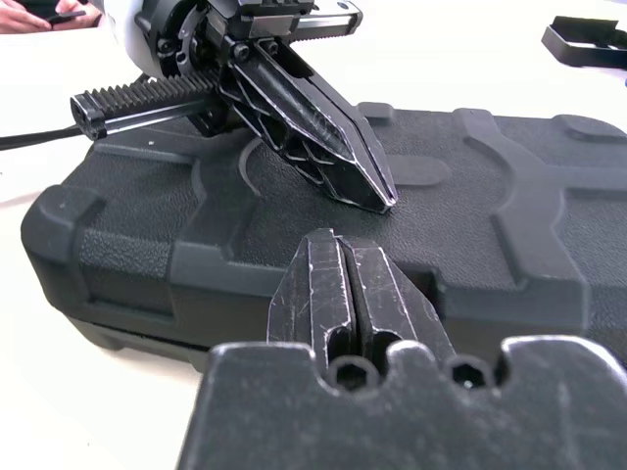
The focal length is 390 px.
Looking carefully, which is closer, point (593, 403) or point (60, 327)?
point (593, 403)

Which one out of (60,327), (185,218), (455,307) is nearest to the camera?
(455,307)

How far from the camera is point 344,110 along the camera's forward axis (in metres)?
0.137

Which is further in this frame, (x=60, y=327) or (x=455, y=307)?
(x=60, y=327)

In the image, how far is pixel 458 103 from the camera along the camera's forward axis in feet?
1.110

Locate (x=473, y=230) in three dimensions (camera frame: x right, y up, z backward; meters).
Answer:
(0.050, 0.000, -0.121)

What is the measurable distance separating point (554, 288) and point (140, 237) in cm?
11.8

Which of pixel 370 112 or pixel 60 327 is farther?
pixel 370 112

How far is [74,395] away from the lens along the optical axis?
0.453 feet

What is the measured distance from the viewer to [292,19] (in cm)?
13.9

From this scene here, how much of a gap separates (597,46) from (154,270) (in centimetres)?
57.6

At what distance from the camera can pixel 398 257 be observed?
113 millimetres

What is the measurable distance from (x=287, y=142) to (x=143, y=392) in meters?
0.105

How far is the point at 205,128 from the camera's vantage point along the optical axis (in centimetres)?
15.3

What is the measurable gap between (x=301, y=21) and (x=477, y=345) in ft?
0.418

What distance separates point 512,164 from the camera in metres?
0.150

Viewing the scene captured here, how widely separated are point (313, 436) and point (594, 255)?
0.112 meters

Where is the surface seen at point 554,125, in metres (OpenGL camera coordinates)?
(0.113, 0.050, -0.182)

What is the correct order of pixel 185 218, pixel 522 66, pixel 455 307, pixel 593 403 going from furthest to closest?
1. pixel 522 66
2. pixel 185 218
3. pixel 455 307
4. pixel 593 403

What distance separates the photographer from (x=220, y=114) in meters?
0.151

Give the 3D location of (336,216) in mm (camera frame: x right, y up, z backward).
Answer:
(8, 5, -130)

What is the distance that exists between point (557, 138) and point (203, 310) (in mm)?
166

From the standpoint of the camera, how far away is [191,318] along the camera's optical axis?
118 millimetres
